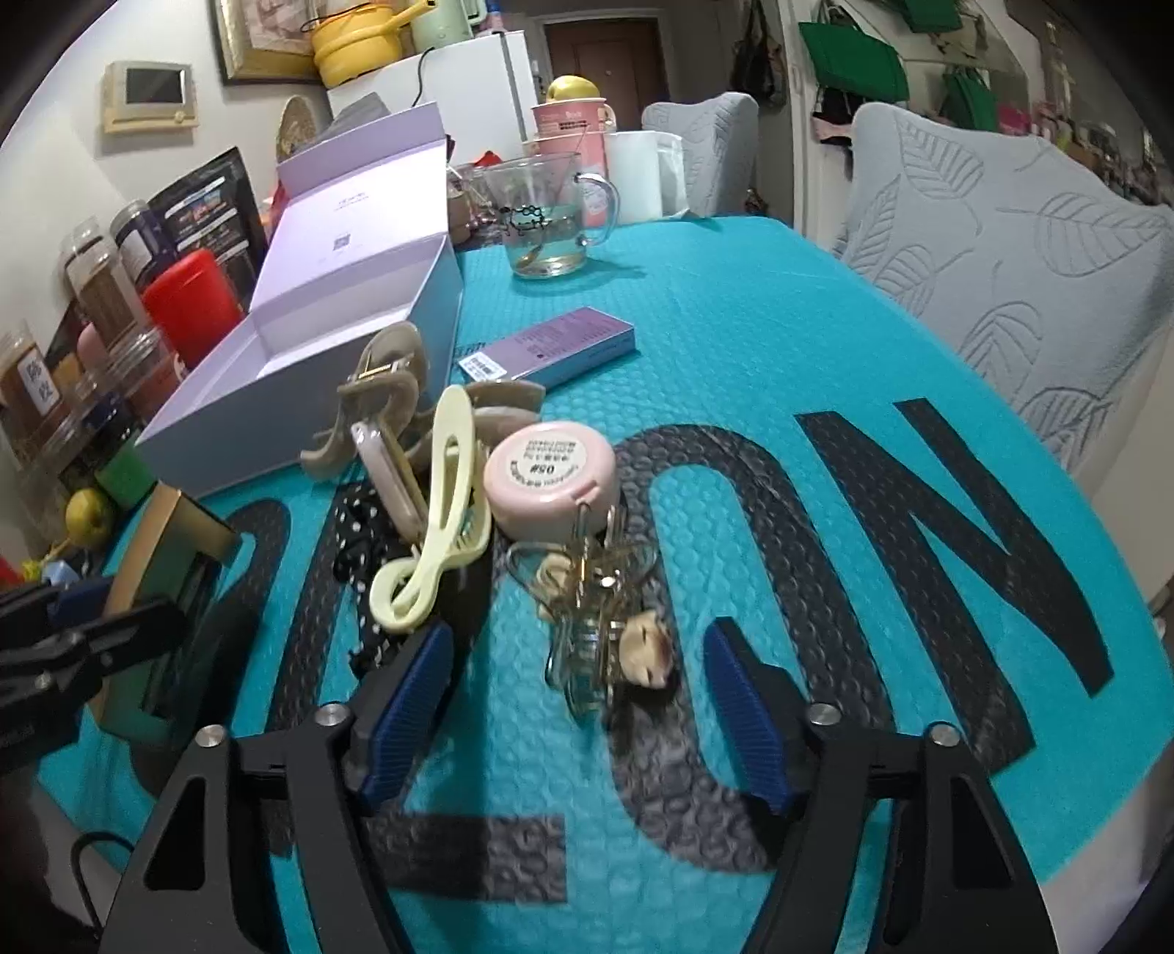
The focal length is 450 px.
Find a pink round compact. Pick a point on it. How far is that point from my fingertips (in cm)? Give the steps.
Where the fingertips would meet: at (581, 624), depth ≈ 12.9 cm
Pink round compact: at (548, 468), depth ≈ 15.7 cm
Ahead = object depth − fingertip depth = 15.7 − 12.9 = 2.8 cm
Right of the fingertips ≈ -1.1 cm
Down from the fingertips ≈ -4.8 cm
Distance = √(ahead² + right² + down²) = √(2.8² + (-1.1)² + (-4.8)²) = 5.7 cm
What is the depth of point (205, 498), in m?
0.23
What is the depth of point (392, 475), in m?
0.14
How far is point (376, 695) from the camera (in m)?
0.08
